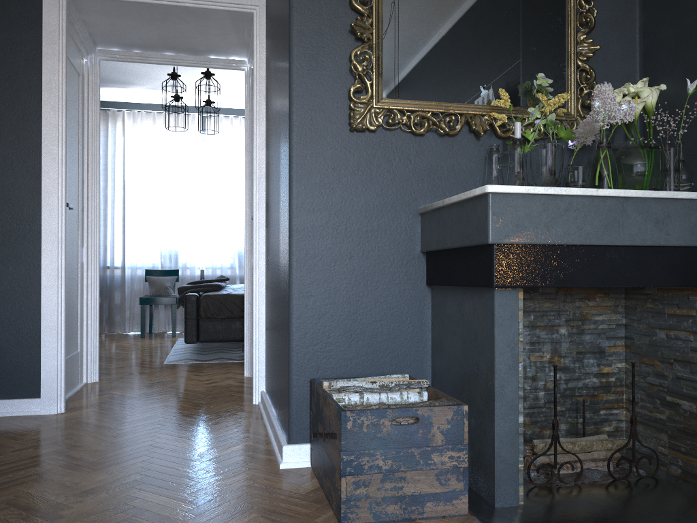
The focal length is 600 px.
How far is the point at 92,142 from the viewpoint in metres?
4.03

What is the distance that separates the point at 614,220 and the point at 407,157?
2.69 ft

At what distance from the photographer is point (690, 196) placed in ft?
6.26

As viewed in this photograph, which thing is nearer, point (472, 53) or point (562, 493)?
point (562, 493)

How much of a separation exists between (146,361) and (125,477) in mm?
3010

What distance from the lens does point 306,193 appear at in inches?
89.3

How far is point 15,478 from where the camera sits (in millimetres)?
2102

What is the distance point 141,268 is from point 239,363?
329 centimetres

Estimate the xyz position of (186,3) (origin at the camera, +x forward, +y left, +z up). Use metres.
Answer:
(3.27, 0.88, 1.45)

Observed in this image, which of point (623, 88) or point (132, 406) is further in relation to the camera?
point (132, 406)

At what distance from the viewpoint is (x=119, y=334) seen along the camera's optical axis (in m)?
7.34

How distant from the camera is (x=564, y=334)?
244cm

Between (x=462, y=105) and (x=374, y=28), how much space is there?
45 cm

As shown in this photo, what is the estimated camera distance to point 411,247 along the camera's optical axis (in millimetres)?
2352

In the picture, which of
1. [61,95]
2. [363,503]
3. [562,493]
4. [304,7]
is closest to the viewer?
[363,503]

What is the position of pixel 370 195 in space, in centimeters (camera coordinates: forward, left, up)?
(232, -9, 29)

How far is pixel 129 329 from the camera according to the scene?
7.48m

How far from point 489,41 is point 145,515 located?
2.10 m

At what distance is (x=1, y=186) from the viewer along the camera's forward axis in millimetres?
3076

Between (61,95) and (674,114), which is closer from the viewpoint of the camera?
(674,114)

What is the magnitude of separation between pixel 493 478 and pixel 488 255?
2.22ft

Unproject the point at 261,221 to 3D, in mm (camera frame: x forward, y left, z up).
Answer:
(3321, 481, 272)

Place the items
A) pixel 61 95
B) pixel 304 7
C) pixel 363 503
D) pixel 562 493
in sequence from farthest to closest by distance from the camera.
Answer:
pixel 61 95 > pixel 304 7 > pixel 562 493 > pixel 363 503
